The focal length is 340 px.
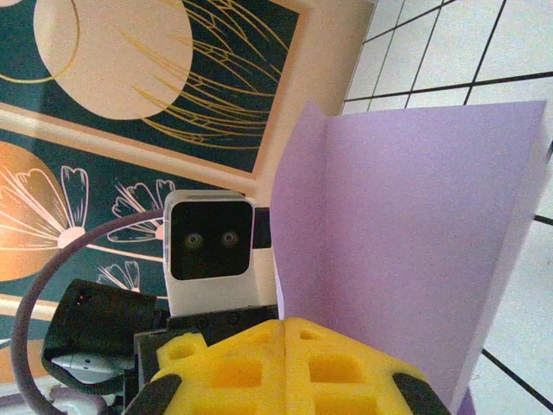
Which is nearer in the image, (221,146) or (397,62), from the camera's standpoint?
(397,62)

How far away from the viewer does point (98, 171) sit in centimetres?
62.6

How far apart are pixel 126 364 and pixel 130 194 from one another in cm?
48.3

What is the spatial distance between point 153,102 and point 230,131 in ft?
0.480

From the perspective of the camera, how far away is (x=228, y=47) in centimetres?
61.3

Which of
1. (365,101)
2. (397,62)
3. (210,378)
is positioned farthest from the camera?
(365,101)

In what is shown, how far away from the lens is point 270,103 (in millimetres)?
644

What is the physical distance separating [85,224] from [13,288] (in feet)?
0.629

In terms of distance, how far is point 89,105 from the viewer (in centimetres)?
60.0

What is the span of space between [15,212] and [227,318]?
644 mm

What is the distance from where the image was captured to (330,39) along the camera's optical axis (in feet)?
2.076

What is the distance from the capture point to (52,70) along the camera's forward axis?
0.579 metres

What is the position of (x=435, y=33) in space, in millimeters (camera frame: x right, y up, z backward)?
(183, 204, -388)

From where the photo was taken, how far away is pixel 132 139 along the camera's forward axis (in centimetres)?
62.3

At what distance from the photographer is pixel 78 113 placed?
1.969ft

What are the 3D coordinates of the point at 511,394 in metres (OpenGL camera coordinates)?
(0.150, -0.117, -0.217)

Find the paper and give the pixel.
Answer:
[405,233]

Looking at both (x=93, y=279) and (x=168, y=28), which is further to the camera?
(x=93, y=279)
